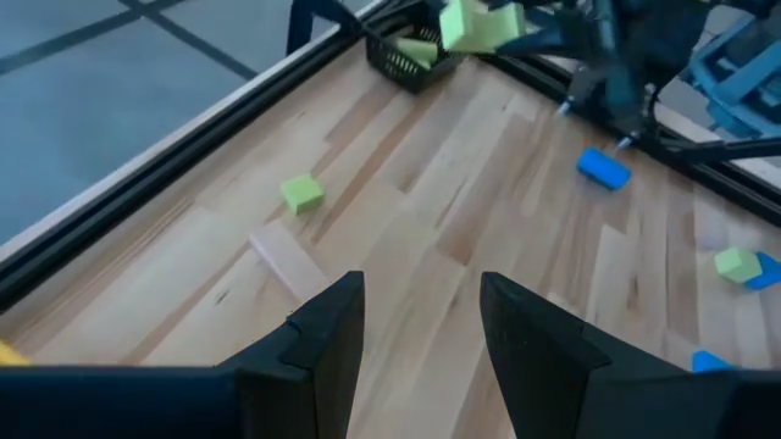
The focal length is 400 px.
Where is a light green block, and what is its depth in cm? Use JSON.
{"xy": [738, 267], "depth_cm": 49.1}
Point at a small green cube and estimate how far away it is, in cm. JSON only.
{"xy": [302, 190], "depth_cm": 38.4}
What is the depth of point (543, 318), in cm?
7.8
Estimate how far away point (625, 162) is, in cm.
59.1
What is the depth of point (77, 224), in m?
0.303
